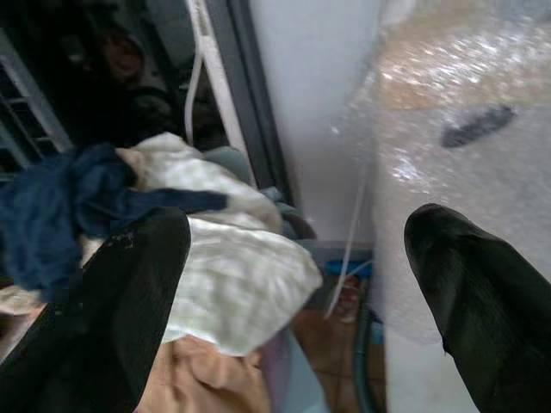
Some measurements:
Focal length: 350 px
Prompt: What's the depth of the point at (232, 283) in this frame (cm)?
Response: 31.2 cm

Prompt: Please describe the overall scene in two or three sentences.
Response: The photograph shows a dim, cluttered space with a heap of dark blue, pale and tan fabrics on the left. On the right stands a large object wrapped in clear plastic with a strip of brown tape, and a reddish-brown floor is visible in the gap between. Two black gripper fingers extend into the view from the lower left and lower right.

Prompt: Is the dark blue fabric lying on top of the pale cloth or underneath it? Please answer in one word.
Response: Top

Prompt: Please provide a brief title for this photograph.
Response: Piled Fabrics Beside a Wrapped Object

